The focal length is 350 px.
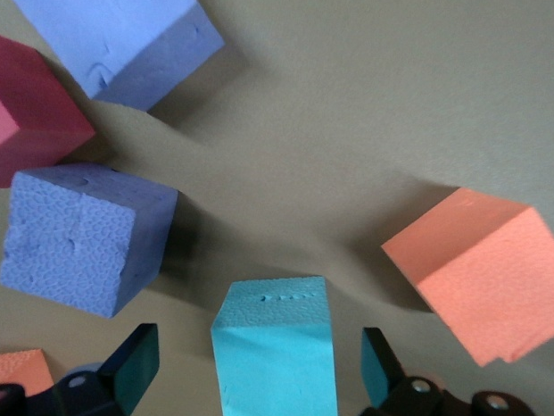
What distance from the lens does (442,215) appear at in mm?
193

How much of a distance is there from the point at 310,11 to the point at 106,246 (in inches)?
6.39

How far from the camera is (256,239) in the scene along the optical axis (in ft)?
0.713

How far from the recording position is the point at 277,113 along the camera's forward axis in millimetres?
202

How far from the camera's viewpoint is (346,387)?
23.3cm

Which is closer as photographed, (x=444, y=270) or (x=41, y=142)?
(x=444, y=270)

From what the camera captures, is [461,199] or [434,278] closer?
[434,278]

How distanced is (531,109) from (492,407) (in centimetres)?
17.2

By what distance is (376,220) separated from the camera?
0.211 meters

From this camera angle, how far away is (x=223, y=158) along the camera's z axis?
0.209 meters

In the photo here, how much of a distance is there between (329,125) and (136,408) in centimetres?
23.8

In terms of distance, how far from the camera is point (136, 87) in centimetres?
17.1

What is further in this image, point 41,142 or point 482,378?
point 482,378

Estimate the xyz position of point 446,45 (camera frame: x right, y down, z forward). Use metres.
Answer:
(0.094, -0.090, 0.190)

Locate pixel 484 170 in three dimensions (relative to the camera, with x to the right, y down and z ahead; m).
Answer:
(0.123, -0.022, 0.201)

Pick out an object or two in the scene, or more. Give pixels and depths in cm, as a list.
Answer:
- blue block (275, 353): 15.6 cm

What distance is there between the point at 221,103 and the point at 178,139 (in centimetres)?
3.4

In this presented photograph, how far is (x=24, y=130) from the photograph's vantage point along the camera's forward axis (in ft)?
0.513
